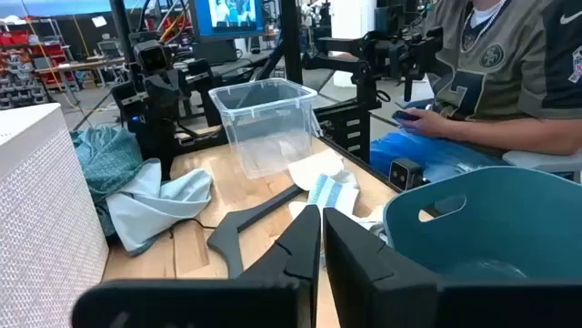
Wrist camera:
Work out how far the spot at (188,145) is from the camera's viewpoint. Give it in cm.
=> Approximately 77 cm.
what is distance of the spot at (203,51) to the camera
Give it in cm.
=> Roughly 108 cm from the viewpoint.
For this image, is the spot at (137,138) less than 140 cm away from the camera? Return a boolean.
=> True
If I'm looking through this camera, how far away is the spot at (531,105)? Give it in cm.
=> 59 cm from the camera.
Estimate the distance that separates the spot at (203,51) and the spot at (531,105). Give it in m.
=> Just about 1.00 m.
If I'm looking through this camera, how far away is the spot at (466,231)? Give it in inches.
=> I'd say 14 in.
